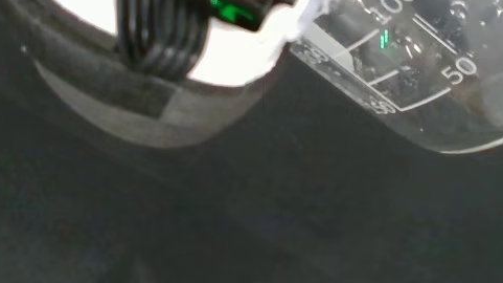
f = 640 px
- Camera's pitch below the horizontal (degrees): 75
